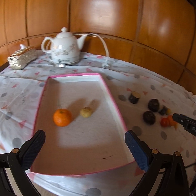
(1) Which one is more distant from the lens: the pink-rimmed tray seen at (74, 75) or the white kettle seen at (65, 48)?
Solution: white kettle
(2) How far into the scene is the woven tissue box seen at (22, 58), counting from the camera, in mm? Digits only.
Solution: 416
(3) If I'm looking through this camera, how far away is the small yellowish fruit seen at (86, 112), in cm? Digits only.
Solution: 22.1
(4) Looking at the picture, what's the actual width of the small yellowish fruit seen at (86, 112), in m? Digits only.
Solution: 0.028
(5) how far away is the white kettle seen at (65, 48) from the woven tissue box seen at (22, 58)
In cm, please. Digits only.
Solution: 27.5
